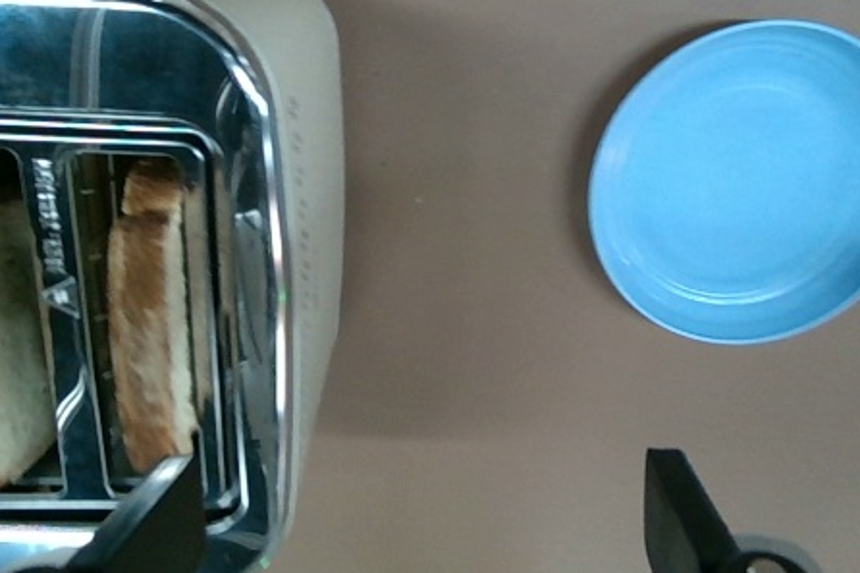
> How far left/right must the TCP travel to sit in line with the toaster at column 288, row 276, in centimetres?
left: 5.7 cm
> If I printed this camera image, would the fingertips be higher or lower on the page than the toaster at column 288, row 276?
lower
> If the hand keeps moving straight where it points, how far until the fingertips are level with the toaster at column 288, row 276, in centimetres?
10.4 cm
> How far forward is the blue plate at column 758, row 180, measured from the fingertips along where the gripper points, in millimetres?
286 mm
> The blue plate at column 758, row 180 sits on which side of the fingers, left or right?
right
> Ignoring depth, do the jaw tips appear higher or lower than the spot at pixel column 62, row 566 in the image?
higher
